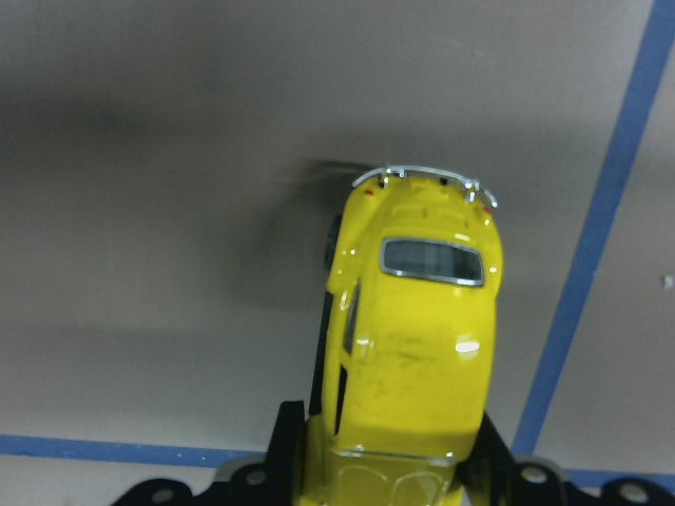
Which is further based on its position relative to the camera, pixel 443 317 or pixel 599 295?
pixel 599 295

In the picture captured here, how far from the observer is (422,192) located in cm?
12.7

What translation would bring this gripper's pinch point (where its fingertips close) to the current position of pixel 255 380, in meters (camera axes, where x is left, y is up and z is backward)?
(0.045, 0.010, -0.026)

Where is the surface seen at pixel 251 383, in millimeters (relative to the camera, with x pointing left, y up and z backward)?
(35, -50, -187)

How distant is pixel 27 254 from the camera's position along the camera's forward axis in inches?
6.43

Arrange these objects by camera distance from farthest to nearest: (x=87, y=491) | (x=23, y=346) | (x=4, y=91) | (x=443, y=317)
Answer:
1. (x=87, y=491)
2. (x=23, y=346)
3. (x=4, y=91)
4. (x=443, y=317)

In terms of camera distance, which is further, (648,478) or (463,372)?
(648,478)

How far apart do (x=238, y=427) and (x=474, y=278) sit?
123mm

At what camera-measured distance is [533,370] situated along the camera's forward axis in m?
0.191

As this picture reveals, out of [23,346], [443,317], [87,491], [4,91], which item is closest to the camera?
[443,317]

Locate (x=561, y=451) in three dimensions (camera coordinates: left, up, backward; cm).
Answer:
(-9.3, -8.5, -20.7)

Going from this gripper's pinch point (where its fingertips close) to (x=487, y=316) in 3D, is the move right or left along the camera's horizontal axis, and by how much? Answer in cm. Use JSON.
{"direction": "right", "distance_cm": 2.3}

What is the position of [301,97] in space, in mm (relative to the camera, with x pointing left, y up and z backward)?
(12, 47, -148)

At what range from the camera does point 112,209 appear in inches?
6.25

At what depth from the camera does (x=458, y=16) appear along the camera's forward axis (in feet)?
0.465

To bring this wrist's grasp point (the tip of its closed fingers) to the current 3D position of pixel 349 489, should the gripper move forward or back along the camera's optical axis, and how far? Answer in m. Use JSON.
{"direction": "back", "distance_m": 0.037}

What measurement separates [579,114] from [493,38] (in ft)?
0.123

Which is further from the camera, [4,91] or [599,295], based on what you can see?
[599,295]

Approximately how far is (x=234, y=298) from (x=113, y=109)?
0.237ft

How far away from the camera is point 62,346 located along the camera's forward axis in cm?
17.7

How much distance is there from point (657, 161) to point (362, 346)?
122mm

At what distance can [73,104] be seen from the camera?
0.480ft

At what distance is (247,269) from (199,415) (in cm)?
6.7

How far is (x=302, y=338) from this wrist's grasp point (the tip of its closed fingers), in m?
0.042

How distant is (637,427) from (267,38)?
20.9 centimetres

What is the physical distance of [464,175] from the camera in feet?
0.523

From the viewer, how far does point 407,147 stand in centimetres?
15.5
